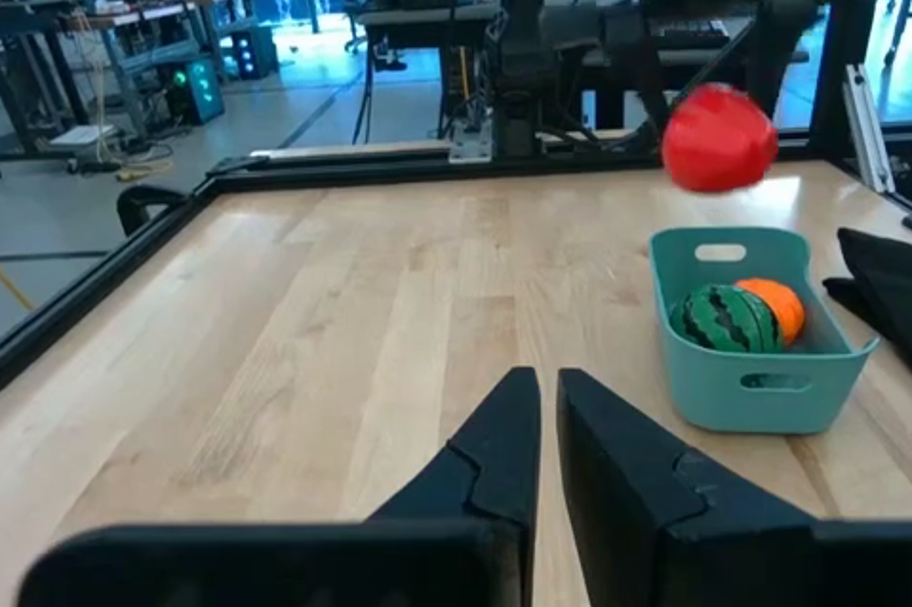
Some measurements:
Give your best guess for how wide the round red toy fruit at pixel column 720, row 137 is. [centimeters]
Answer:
About 5.6 centimeters
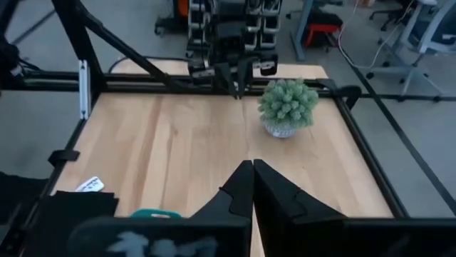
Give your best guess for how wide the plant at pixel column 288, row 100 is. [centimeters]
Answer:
About 12.8 centimeters
